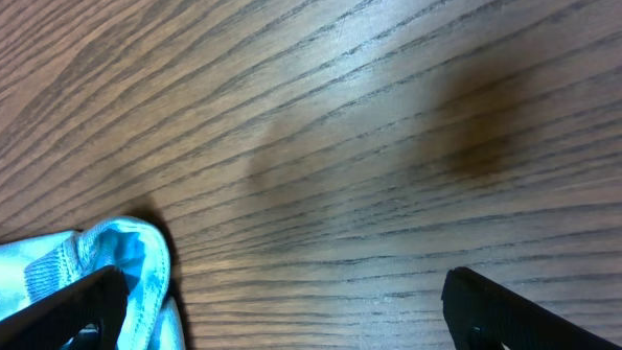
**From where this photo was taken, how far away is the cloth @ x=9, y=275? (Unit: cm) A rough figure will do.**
21

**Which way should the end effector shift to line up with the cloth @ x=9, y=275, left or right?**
left

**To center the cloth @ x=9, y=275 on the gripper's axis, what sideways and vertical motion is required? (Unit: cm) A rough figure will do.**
left 17, down 8

